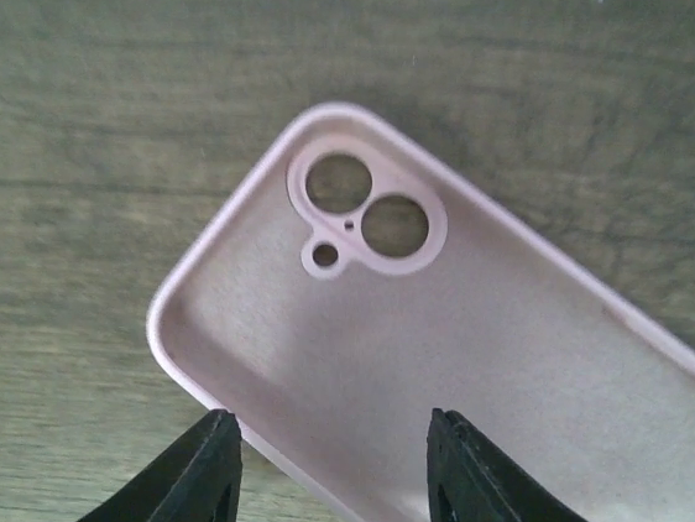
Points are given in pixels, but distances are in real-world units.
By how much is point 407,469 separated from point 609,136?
0.10m

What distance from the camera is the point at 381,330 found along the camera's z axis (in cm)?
11.6

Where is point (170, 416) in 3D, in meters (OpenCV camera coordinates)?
(-0.044, 0.038, 0.117)

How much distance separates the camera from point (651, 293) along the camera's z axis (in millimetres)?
122

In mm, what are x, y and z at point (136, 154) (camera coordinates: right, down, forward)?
(-55, -28, 123)

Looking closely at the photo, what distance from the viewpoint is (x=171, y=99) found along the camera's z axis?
0.12 meters

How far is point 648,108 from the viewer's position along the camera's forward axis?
0.13 m

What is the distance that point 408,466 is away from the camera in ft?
0.37

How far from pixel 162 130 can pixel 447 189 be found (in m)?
0.07

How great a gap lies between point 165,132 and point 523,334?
10.3 centimetres

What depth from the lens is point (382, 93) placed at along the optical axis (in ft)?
0.41

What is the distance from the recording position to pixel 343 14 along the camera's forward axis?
12.8 centimetres

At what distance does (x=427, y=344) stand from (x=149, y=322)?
0.07 meters

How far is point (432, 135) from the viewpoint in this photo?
12.5cm

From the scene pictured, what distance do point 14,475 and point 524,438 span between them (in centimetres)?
12.4

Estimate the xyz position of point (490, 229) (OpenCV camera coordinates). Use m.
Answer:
(0.034, -0.007, 0.117)

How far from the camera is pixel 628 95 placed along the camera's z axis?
12.7 cm
